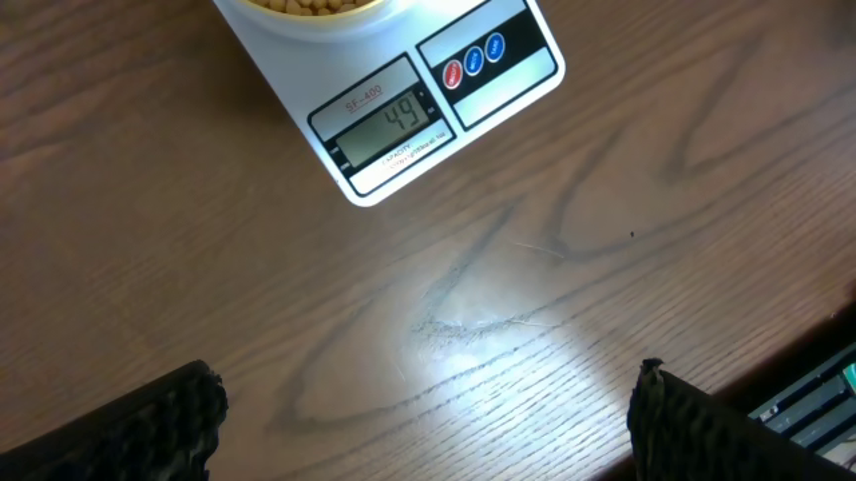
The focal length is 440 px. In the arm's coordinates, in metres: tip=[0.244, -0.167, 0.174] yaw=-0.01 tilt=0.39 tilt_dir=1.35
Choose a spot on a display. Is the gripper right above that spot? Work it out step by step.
Display: at (393, 122)
Spot straight below the gripper: (404, 273)
Error right in the picture ≈ -0.008 m
Error up in the picture ≈ 0.090 m
Picture right, in the arm's axes = (cos(yaw), sin(yaw)) = (cos(-0.01), sin(-0.01)) = (1.000, -0.010)
Picture up, in the arm's axes = (-sin(yaw), cos(yaw)) = (0.010, 1.000)
Move = error right × picture right + error up × picture up = -0.008 × (1.000, -0.010) + 0.090 × (0.010, 1.000) = (-0.007, 0.090) m
Target = tip + move = (0.244, -0.167) + (-0.007, 0.090) = (0.237, -0.077) m
Length of the move = √((-0.007)² + 0.090²) = 0.090 m
Lined up (within 0.02 m)? 0.090 ≥ 0.02, so no
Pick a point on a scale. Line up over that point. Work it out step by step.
Scale: at (396, 94)
Spot straight below the gripper: (404, 273)
Error right in the picture ≈ -0.006 m
Error up in the picture ≈ 0.105 m
Picture right, in the arm's axes = (cos(yaw), sin(yaw)) = (cos(-0.01), sin(-0.01)) = (1.000, -0.010)
Picture up, in the arm's axes = (-sin(yaw), cos(yaw)) = (0.010, 1.000)
Move = error right × picture right + error up × picture up = -0.006 × (1.000, -0.010) + 0.105 × (0.010, 1.000) = (-0.005, 0.105) m
Target = tip + move = (0.244, -0.167) + (-0.005, 0.105) = (0.239, -0.062) m
Length of the move = √((-0.005)² + 0.105²) = 0.105 m
Lined up to begin with (within 0.02 m)? 0.105 ≥ 0.02, so no
